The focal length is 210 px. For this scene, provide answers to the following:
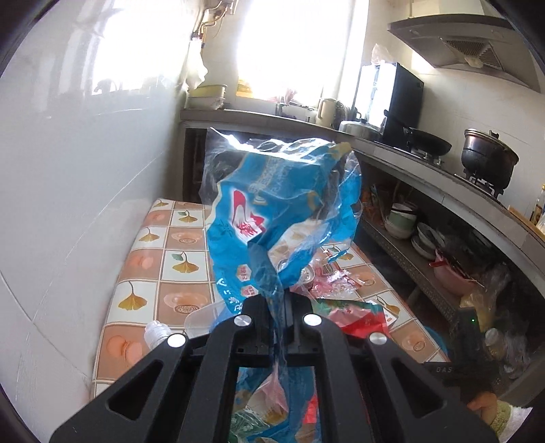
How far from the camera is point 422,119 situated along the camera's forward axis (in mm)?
1024

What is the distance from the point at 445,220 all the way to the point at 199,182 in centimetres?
171.1

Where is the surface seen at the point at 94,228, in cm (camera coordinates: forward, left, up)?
(25.2, 29.3, 0.1)

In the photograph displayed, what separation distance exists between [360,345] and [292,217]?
0.062m

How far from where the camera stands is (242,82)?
4.388 feet

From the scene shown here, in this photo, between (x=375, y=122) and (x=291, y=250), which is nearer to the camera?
(x=291, y=250)

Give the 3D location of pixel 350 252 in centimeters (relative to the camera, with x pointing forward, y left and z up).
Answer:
(55.0, -21.5, -6.4)

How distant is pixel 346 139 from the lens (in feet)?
3.521

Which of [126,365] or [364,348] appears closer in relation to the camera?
[364,348]

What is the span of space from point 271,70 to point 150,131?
1.328 meters

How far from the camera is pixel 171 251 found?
1.357 feet

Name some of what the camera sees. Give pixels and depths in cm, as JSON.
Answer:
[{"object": "table", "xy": [177, 273], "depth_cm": 36.7}, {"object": "blue plastic wrapper", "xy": [273, 211], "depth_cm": 9.3}]

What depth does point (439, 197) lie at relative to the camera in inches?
23.22

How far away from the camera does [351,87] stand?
134.6cm

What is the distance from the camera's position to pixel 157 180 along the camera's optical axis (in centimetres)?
67.5

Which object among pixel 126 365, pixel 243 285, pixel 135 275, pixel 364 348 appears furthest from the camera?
pixel 135 275

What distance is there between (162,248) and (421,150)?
1.150 meters

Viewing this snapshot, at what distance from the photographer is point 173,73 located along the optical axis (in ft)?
1.879
